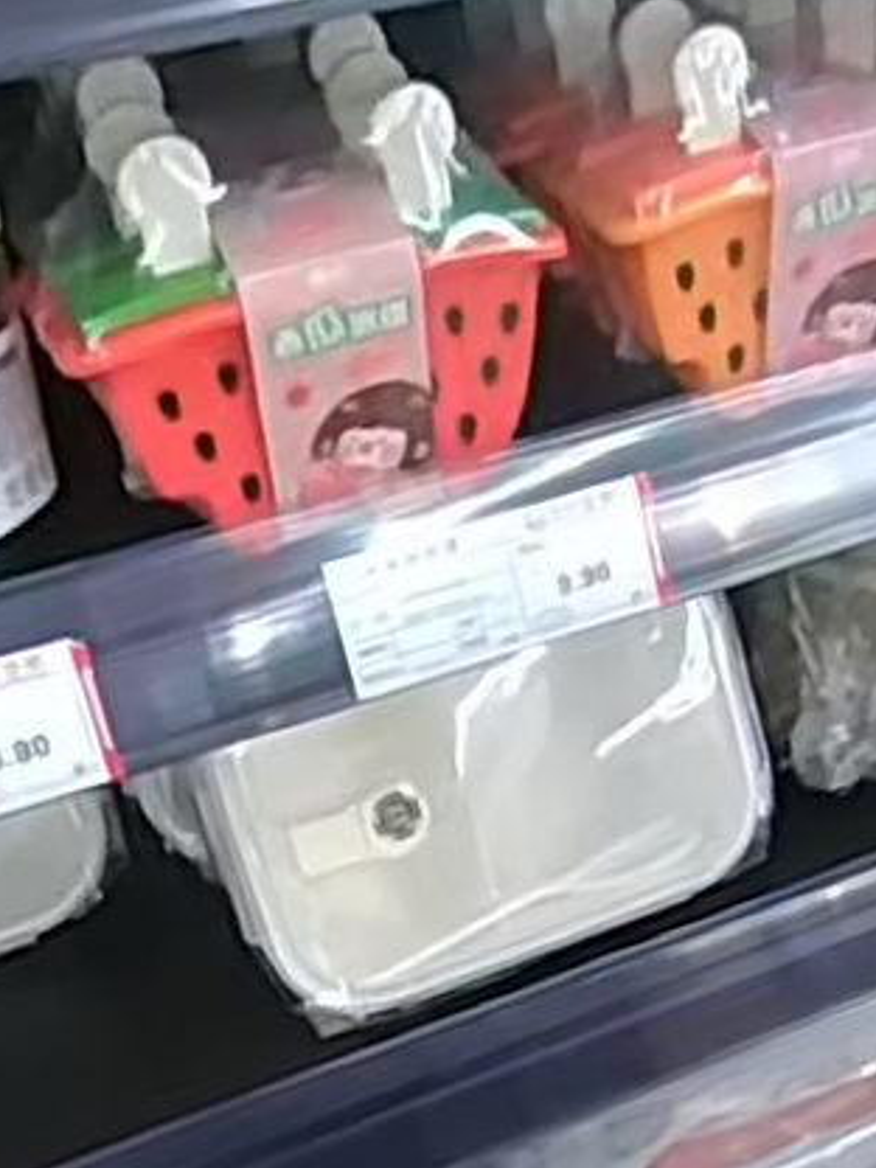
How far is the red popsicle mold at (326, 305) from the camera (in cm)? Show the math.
Opposite edges: (22, 261), (565, 257)
Physical size ≈ 14.6 cm
Size in the image = √((565 − 22)² + (261 − 257)²) = 543 px
Focal length ≈ 1820 px
Depth = focal length × physical size ÷ size in the image = 1820 × 14.6 ÷ 543 = 48.9 cm
